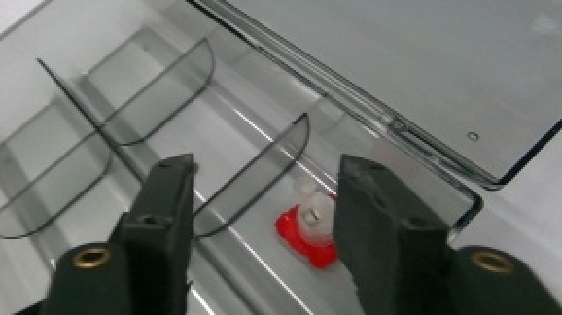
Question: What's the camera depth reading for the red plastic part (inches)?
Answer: 6.0 inches.

